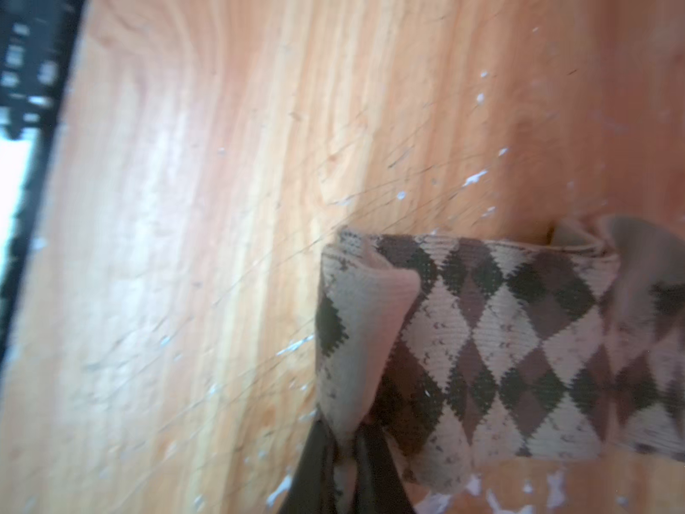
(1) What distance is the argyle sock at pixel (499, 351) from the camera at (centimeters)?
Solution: Its depth is about 11.4 centimeters.
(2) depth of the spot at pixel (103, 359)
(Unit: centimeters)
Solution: 8.8 centimeters from the camera.
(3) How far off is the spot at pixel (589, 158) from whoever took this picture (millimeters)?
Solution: Its depth is about 136 millimeters.
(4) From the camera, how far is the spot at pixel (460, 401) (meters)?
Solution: Depth: 0.105 meters.
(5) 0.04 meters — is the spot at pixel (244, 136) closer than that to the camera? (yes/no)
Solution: no
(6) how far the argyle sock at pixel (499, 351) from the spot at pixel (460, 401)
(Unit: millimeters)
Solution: Just about 25 millimeters.
